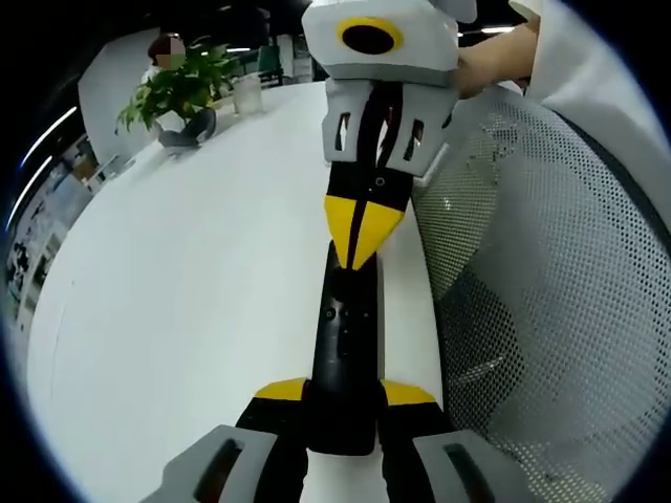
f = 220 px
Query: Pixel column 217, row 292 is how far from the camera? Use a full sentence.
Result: From where the picture was taken, pixel column 217, row 292 is about 6.6 in away.
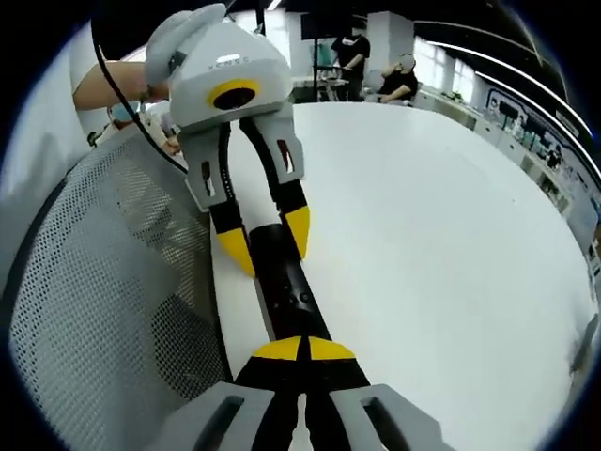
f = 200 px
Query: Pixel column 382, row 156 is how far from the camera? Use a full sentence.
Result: From where the picture was taken, pixel column 382, row 156 is about 12.7 in away.
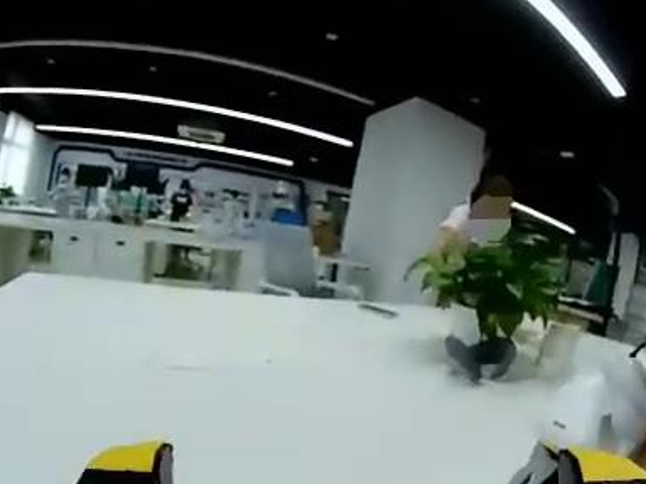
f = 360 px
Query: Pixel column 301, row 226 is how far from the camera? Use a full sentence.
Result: From where the picture was taken, pixel column 301, row 226 is about 87.3 in away.
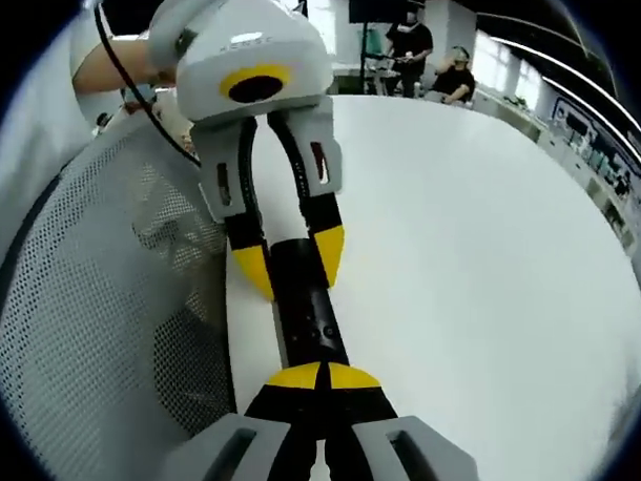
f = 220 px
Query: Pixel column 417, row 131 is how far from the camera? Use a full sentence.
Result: From where the picture was taken, pixel column 417, row 131 is about 15.8 in away.
